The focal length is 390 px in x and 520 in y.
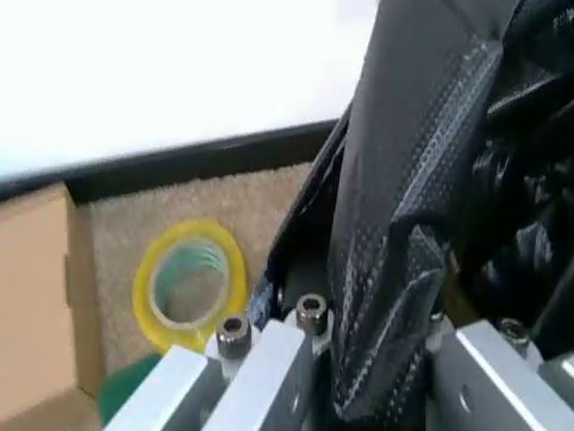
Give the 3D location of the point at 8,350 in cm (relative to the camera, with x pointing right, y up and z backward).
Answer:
(-26.8, -9.8, -38.8)

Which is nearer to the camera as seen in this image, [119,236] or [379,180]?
[379,180]

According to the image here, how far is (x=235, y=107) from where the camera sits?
47.5 cm

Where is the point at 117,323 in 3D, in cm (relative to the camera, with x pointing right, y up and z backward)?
(-19.5, -9.3, -45.7)

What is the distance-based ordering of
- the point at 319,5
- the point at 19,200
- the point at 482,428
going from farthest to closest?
1. the point at 19,200
2. the point at 319,5
3. the point at 482,428

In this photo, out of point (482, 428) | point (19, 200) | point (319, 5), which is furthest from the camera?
point (19, 200)

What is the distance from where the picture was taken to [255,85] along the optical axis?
0.459m

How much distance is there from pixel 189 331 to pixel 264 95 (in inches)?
8.69

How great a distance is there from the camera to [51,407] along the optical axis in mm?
377

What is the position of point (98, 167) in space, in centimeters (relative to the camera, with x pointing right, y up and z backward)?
(-23.6, 4.6, -49.9)

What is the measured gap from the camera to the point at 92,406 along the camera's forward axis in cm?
40.3

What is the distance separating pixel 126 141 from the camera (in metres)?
0.484

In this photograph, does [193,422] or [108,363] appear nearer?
[193,422]

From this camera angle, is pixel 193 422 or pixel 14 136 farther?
pixel 14 136

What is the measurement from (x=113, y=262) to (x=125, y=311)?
5.6 cm

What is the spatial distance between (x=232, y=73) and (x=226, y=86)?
16mm

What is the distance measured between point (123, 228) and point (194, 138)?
0.421 ft

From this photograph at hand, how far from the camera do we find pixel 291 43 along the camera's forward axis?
16.87 inches

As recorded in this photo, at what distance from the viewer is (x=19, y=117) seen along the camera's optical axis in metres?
0.439

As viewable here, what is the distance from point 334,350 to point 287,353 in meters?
0.016

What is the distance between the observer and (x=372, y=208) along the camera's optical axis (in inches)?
3.53

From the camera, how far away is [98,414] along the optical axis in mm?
411

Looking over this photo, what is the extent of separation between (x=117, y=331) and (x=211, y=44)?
264 millimetres
